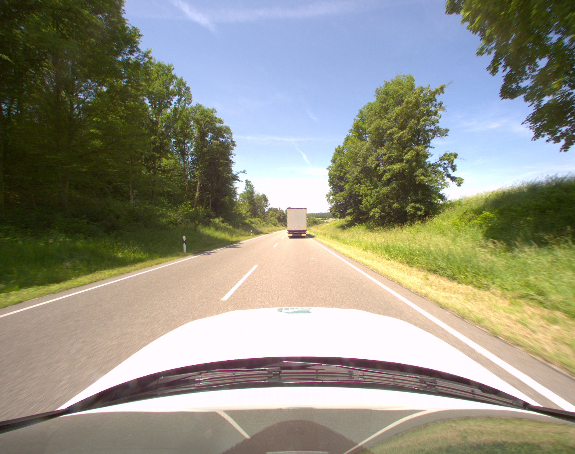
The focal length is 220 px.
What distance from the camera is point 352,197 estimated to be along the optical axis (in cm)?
3338

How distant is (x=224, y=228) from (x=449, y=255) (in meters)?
33.4

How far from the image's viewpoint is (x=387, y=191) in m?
18.6

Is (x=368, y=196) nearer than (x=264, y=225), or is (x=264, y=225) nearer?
(x=368, y=196)

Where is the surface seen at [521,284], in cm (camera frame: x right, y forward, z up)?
(495, 463, -126)

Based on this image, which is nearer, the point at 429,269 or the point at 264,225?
the point at 429,269

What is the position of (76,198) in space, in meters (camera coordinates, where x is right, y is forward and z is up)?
(-20.88, 20.85, 2.60)

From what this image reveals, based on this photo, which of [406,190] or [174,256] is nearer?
[174,256]

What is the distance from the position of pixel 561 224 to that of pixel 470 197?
49.3 ft

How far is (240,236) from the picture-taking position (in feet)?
107

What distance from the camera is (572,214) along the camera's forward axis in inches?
301

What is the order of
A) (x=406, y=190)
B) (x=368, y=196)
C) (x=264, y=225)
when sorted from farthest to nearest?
(x=264, y=225) > (x=368, y=196) > (x=406, y=190)

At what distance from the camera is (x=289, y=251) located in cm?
1329

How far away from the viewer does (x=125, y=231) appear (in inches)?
673

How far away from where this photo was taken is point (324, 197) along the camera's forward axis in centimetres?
4121

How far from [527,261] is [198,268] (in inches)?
403

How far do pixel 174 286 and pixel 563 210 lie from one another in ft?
46.7

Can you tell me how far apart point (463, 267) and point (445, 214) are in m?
12.5

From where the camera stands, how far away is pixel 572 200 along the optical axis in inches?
334

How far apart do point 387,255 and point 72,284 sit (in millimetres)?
11453

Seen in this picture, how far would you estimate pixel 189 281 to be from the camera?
6193 millimetres

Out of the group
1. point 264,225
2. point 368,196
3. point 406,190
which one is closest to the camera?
point 406,190

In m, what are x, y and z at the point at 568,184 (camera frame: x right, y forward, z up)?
(15.35, 11.90, 2.23)
